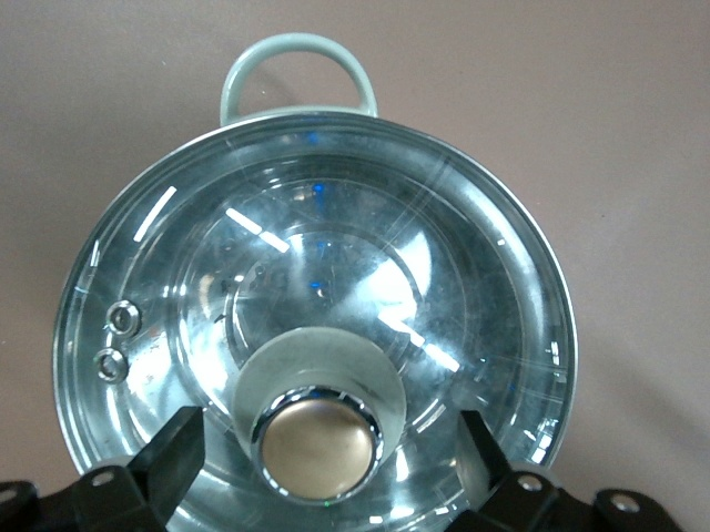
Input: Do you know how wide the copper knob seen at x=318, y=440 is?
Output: Approximately 3.8cm
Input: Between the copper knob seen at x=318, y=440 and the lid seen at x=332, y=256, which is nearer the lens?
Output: The copper knob
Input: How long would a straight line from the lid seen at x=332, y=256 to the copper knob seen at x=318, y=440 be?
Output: Approximately 8.1cm
